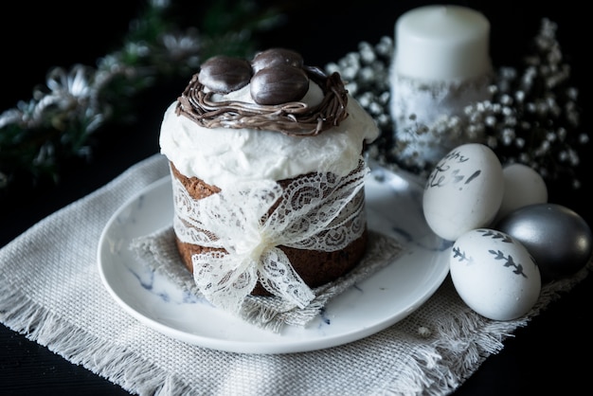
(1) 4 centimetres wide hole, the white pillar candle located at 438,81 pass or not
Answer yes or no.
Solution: no
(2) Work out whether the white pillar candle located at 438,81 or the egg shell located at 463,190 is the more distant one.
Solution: the white pillar candle
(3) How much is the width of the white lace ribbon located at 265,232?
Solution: 9.8 centimetres
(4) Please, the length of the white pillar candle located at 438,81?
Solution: 11.2 centimetres
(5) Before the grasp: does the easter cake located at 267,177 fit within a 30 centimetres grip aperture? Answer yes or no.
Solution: yes
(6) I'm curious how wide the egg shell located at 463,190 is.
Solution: 4.4 centimetres
